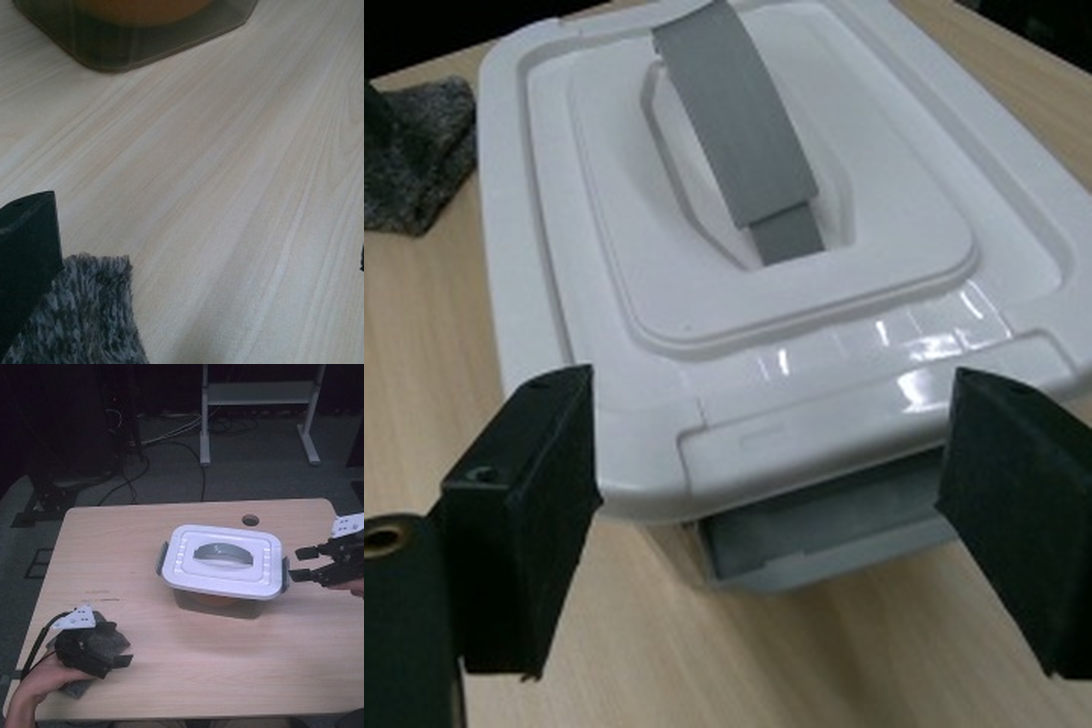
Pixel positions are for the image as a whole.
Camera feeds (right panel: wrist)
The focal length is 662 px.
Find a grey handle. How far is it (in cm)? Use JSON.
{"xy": [741, 128], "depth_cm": 18.0}
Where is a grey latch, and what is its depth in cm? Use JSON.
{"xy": [829, 532], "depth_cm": 15.7}
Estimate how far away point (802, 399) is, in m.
0.154
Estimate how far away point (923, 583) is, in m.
0.253
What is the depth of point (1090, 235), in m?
0.171
